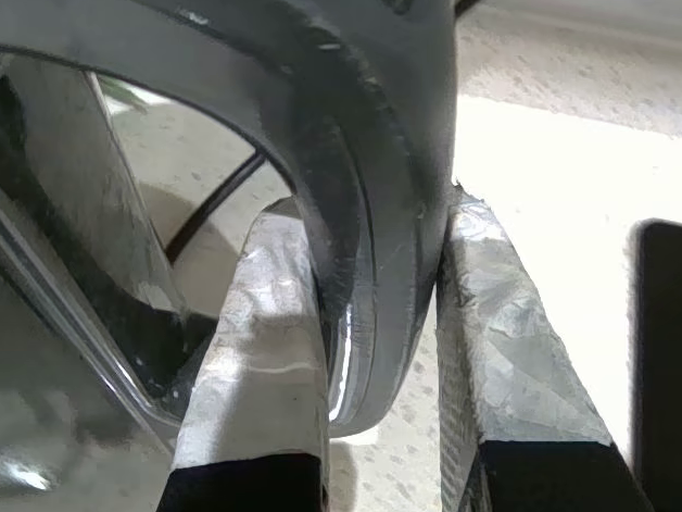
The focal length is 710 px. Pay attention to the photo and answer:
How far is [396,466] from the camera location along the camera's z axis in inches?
10.50

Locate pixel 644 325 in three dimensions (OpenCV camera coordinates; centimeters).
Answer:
(12.5, 2.9, 29.8)

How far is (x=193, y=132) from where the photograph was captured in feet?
1.07

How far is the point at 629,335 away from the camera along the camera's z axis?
0.30 m

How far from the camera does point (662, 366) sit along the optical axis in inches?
11.45

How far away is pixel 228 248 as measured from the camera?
30.1cm

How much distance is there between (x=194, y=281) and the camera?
29.4cm

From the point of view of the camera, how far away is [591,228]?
320mm

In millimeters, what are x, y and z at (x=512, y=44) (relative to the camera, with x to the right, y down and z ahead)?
(79, -99, 334)

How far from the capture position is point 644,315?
0.30 m

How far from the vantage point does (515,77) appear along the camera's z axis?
0.34 meters

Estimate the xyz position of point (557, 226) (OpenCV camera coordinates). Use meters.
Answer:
(0.096, -0.013, 0.320)

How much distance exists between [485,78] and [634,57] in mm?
67
